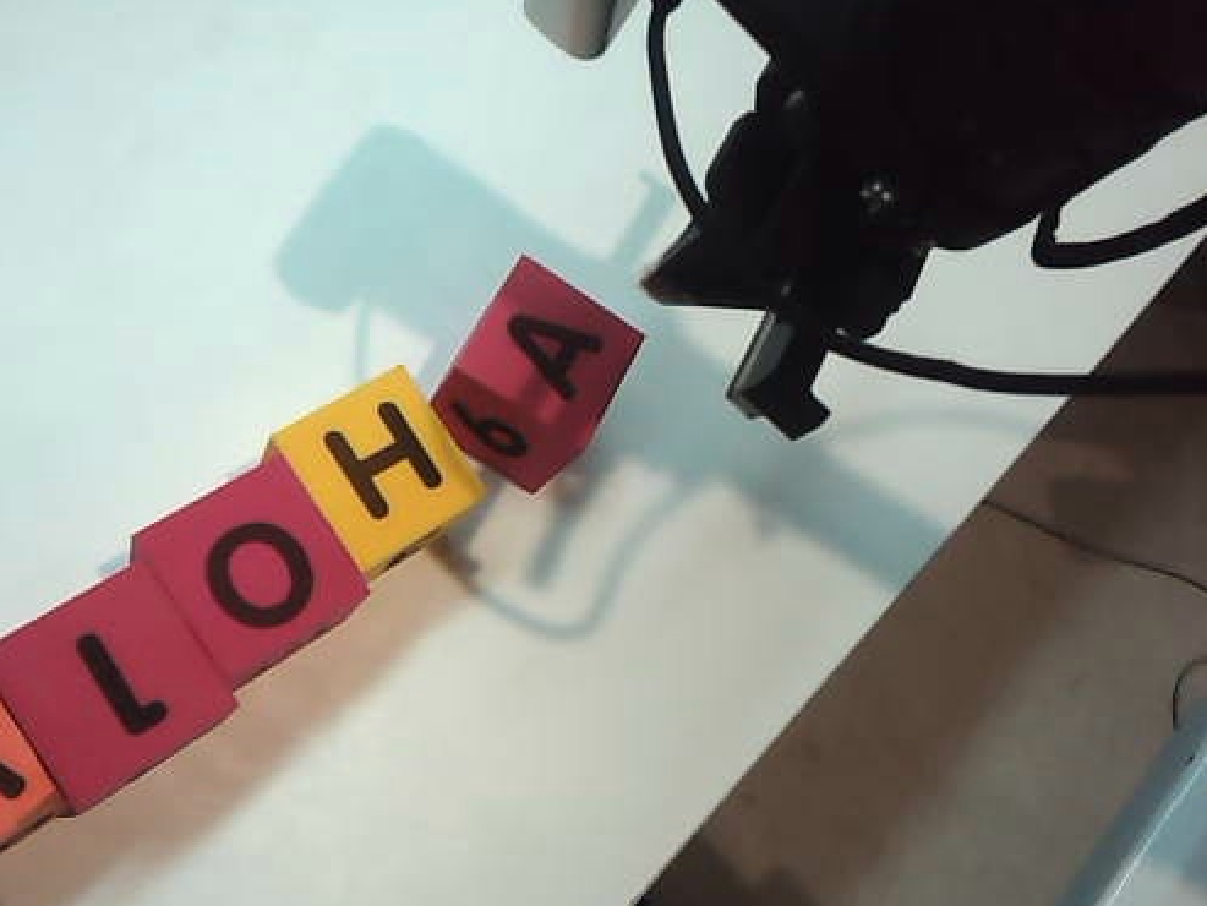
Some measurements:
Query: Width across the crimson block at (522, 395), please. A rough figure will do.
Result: approximately 5 centimeters
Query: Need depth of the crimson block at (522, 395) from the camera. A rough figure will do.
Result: approximately 36 centimeters
